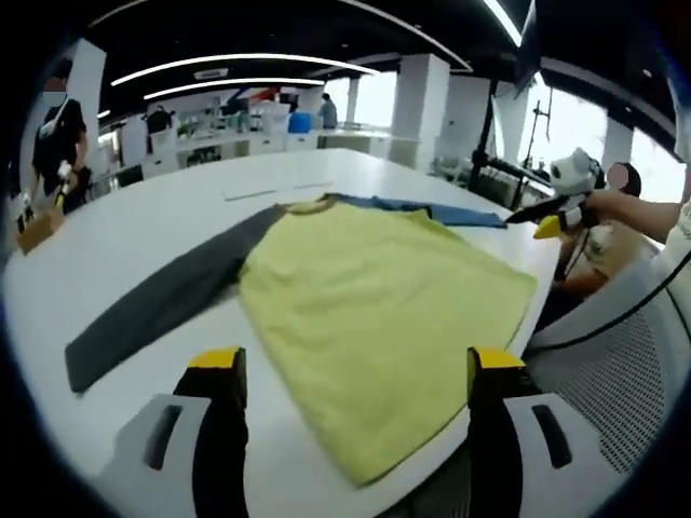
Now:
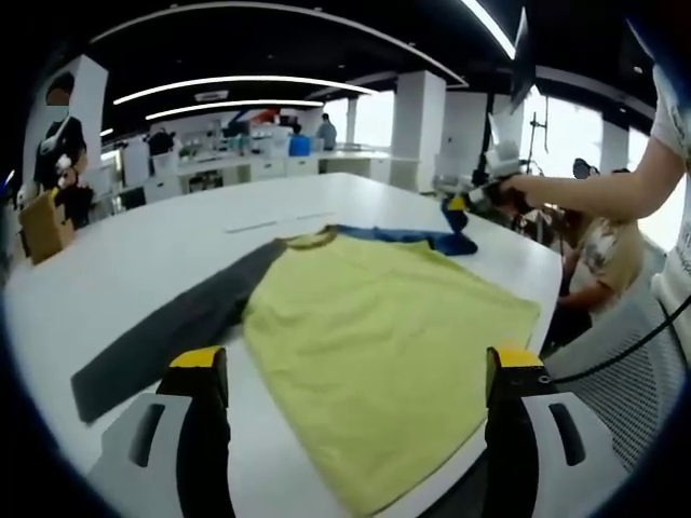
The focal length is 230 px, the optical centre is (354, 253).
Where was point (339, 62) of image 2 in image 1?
[342, 41]
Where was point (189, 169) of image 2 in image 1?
[187, 146]
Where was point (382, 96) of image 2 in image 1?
[385, 77]
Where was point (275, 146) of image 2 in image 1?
[275, 122]
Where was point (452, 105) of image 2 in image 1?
[456, 89]
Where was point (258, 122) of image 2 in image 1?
[258, 100]
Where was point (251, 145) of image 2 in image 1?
[249, 122]
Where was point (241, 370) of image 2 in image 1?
[235, 327]
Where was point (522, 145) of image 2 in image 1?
[524, 131]
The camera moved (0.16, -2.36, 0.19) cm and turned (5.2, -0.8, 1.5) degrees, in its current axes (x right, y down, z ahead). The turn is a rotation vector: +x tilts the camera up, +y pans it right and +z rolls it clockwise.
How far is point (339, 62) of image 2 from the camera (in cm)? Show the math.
Same point in image 1: (342, 41)
Lens distortion: too large to triangulate
Depth by eye ≈ 347.2 cm
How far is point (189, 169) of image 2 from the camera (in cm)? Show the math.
Same point in image 1: (187, 146)
Lens distortion: too large to triangulate
Depth by eye ≈ 179.0 cm
